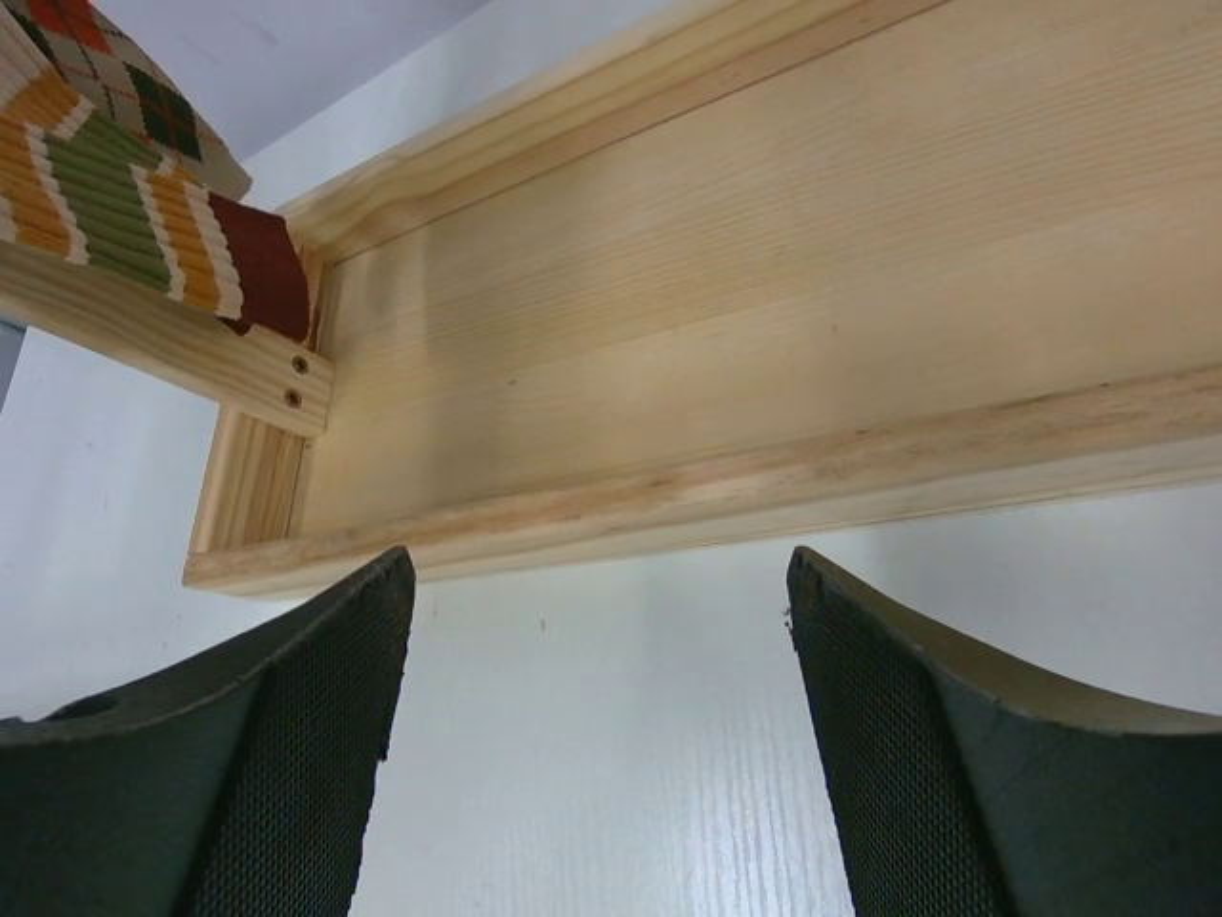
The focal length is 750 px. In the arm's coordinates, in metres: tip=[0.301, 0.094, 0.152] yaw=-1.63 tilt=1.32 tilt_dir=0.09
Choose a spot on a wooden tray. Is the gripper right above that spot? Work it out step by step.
Wooden tray: at (783, 266)
Spot straight below the gripper: (809, 659)
Offset right in the picture ≈ 0.012 m (as if seen from straight overhead; perspective puts the point's pixel left of the landing spot)
Offset up in the picture ≈ 0.159 m
Picture right, in the arm's axes = (cos(yaw), sin(yaw)) = (cos(-1.63), sin(-1.63)) = (-0.059, -0.998)
Picture up, in the arm's axes = (-sin(yaw), cos(yaw)) = (0.998, -0.059)
Move = offset right × picture right + offset up × picture up = 0.012 × (-0.059, -0.998) + 0.159 × (0.998, -0.059) = (0.158, -0.021) m
Goal = tip + move = (0.301, 0.094) + (0.158, -0.021) = (0.459, 0.073) m
Length of the move = √(0.158² + (-0.021)²) = 0.159 m
Lined up (within 0.02 m)? 0.159 ≥ 0.02, so no
